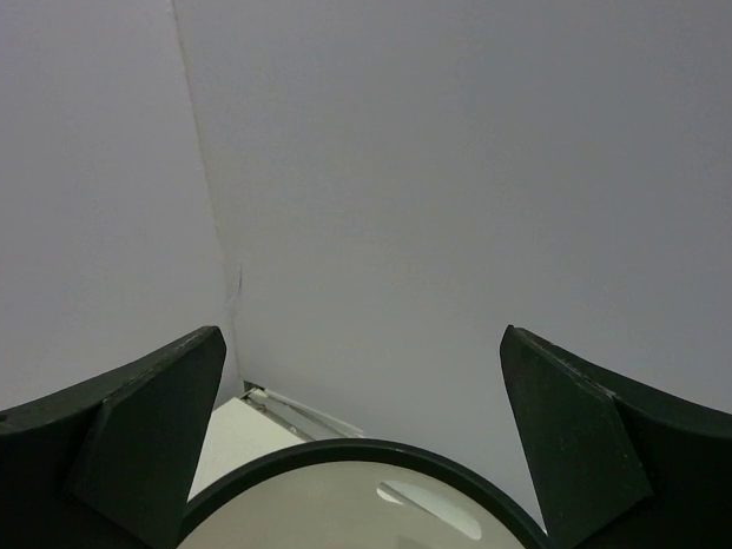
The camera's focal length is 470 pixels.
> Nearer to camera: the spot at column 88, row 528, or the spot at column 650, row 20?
The spot at column 88, row 528
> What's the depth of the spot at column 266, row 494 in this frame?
0.237 metres
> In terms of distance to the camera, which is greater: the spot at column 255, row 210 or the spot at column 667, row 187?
The spot at column 255, row 210
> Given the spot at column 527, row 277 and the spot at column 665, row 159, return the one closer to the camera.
The spot at column 665, row 159
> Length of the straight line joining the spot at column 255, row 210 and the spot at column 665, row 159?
0.410 metres
